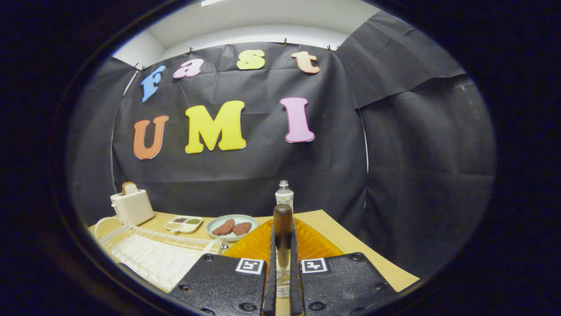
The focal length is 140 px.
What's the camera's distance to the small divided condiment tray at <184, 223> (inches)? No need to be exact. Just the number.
18

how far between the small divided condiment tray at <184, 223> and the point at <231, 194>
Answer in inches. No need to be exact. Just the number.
12

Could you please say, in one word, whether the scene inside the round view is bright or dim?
Bright

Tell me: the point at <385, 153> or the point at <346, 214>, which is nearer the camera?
point at <385, 153>

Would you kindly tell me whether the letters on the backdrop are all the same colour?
No, they're various colours.

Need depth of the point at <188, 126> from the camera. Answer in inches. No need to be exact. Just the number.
27

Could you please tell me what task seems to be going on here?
A gripper seems to be reaching for or handling a clear bottle on a table.

